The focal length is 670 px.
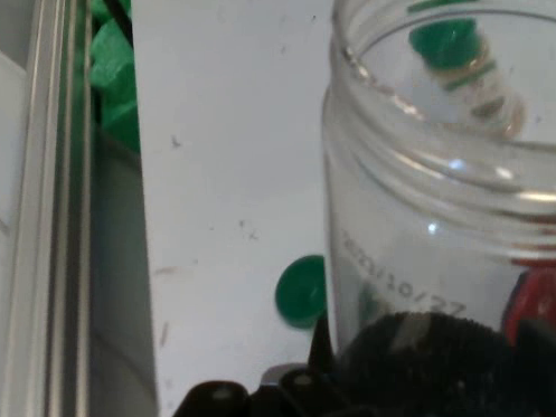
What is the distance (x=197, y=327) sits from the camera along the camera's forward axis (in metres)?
0.473

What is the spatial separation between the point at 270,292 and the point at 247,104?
183 mm

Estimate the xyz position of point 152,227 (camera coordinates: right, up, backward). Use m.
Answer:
(-0.101, -0.016, -0.553)

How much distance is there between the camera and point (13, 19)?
0.903 m

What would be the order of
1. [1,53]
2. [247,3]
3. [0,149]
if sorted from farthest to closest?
[1,53] > [0,149] > [247,3]

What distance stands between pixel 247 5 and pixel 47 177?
27.0cm

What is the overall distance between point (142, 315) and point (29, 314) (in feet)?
0.617

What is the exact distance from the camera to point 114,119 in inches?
33.11

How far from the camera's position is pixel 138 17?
742mm

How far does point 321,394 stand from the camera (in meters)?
0.128

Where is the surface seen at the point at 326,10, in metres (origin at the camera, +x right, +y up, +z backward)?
(0.040, 0.165, -0.569)

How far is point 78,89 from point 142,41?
16.4 centimetres

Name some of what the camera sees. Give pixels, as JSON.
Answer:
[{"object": "jar", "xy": [484, 219]}]

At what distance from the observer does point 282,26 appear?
0.593m

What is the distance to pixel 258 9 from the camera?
625mm

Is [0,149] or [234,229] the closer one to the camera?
[234,229]

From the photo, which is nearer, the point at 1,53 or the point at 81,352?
the point at 81,352

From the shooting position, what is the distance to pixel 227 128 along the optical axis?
1.853 ft
